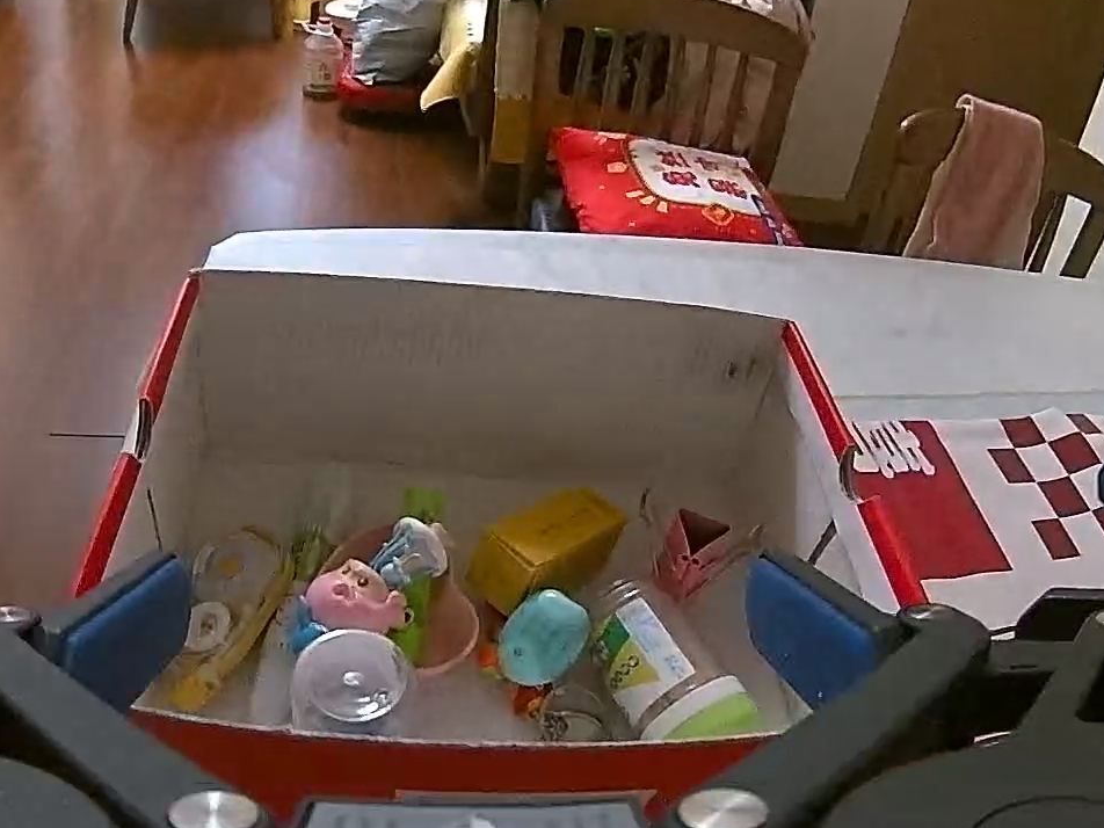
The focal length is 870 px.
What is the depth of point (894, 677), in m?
0.080
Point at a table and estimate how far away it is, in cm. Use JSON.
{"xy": [1002, 321], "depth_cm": 63.4}
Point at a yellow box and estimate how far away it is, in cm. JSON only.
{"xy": [550, 542], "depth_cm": 34.9}
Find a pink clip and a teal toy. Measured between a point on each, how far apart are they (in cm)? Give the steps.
Pink clip: at (695, 547), depth ~ 36.2 cm
Teal toy: at (544, 634), depth ~ 31.9 cm
Difference in the image plane ~ 7.3 cm
Depth difference = 36.2 - 31.9 = 4.3 cm
Distance = sqrt(difference in the image plane**2 + depth difference**2) = sqrt(7.3**2 + 4.3**2) = 8.5 cm
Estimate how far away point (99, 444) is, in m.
1.403
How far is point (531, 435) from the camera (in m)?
0.420
